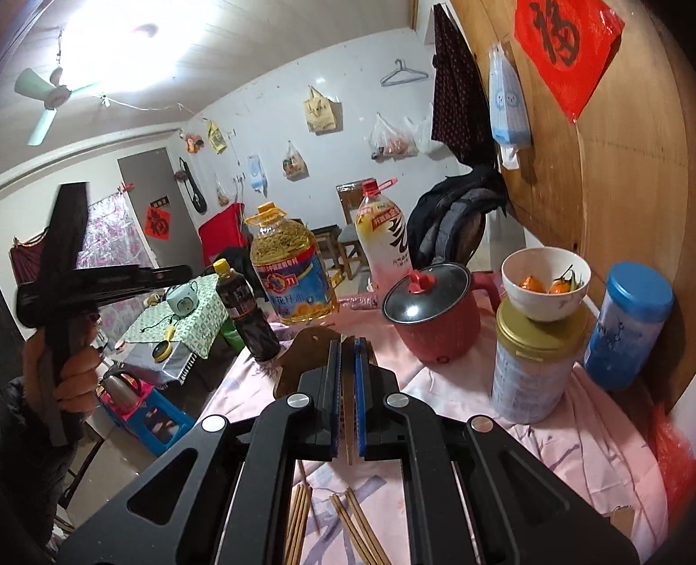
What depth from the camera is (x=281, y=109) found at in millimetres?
2198

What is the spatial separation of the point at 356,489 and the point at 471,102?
4.238 ft

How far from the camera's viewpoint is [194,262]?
2.894 m

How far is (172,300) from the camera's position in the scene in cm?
155.5

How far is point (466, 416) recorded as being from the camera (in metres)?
0.364

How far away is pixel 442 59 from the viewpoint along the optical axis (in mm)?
822

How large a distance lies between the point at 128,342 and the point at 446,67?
2743mm

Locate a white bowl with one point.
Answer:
(546, 288)

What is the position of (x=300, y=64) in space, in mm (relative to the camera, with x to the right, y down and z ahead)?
(-455, -2066, 1925)

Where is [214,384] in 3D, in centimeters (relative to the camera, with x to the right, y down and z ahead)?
(-98.6, 76.0, 173.0)

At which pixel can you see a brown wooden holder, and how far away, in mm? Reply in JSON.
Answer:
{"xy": [304, 349], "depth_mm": 377}

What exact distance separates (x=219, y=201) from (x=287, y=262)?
109.35 inches

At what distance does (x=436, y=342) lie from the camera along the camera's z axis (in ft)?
1.414

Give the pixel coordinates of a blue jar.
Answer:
(624, 323)

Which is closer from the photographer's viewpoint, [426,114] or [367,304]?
[367,304]

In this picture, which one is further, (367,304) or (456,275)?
(367,304)

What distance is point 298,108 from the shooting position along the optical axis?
2.173 meters

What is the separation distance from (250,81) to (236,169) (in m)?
1.004

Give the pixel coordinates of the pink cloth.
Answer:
[568,459]

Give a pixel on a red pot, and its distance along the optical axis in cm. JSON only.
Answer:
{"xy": [440, 323], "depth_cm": 40.6}

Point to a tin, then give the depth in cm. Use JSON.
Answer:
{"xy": [532, 375], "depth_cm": 26.2}

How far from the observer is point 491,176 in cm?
97.6

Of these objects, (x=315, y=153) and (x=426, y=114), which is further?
(x=315, y=153)
